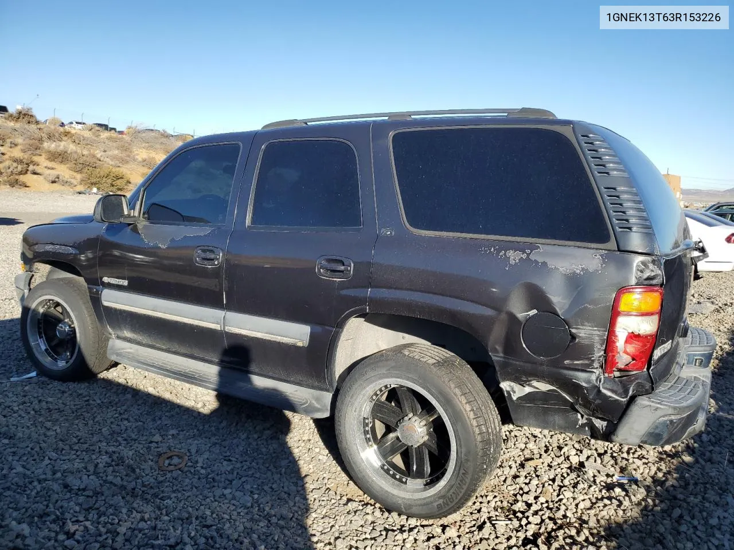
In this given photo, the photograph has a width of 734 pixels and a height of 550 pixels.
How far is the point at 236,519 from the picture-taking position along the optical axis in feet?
8.59

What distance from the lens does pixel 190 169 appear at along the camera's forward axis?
3.71 m

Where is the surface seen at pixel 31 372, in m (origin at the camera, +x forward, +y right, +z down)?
(4.30, -2.85, 0.83)

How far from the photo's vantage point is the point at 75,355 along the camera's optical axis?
4.04 meters

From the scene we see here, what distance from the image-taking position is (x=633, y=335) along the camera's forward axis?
2.17 m

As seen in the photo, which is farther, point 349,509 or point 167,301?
point 167,301

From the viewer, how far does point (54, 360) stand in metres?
4.24

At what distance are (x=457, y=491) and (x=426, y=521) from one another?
343 millimetres

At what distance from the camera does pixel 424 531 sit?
260cm

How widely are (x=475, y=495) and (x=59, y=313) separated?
144 inches

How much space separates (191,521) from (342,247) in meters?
1.61

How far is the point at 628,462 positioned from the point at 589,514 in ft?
2.25

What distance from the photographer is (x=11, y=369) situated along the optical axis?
436cm

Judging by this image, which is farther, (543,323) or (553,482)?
(553,482)

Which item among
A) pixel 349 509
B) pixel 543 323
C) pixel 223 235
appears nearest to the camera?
pixel 543 323

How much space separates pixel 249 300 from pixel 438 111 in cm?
159

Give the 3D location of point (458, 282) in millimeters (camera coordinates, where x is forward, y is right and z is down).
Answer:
(2439, 440, 34)

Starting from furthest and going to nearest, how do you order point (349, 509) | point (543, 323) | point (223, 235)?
point (223, 235)
point (349, 509)
point (543, 323)

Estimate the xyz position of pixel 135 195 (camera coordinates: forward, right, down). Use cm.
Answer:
(387, -177, -61)

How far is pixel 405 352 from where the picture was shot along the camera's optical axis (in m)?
2.67

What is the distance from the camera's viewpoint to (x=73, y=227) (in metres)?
4.05

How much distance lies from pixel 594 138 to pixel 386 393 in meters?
1.65
